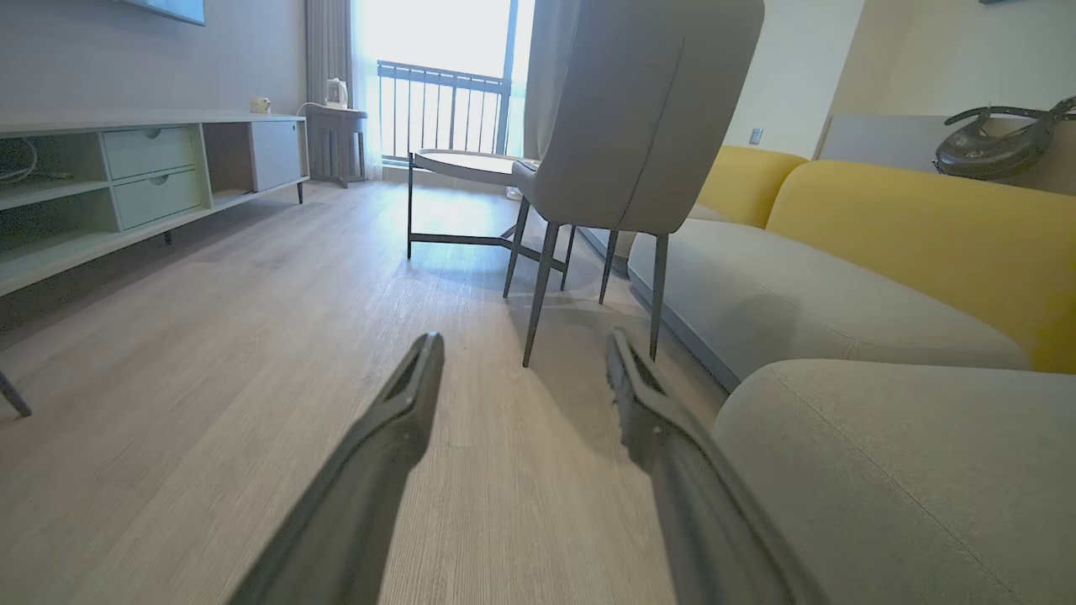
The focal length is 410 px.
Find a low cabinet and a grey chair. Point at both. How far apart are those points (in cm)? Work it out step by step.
Low cabinet: at (125, 176), depth ≈ 123.6 cm
Grey chair: at (631, 125), depth ≈ 92.3 cm
Gap in the image plane ≈ 150.3 cm
Depth gap = 123.6 − 92.3 = 31.3 cm
Straight-line distance = √(gap in the image plane² + depth gap²) = √(150.3² + 31.3²) = 153.5 cm
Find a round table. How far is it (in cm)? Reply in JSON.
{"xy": [459, 164], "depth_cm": 154.6}
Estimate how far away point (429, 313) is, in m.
1.43
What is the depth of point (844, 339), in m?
0.82
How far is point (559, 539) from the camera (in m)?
0.69
